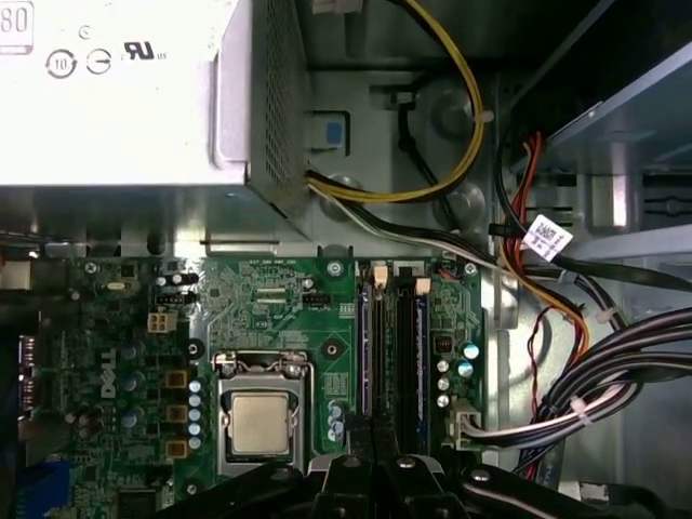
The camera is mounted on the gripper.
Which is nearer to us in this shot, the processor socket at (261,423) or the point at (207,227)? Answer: point at (207,227)
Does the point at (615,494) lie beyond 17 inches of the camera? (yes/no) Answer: No.
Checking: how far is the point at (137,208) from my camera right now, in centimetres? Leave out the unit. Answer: 12
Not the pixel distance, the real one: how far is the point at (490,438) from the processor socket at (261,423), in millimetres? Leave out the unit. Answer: 113
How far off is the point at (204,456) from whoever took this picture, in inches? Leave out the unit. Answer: 9
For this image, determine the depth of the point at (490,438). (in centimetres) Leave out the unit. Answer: 19
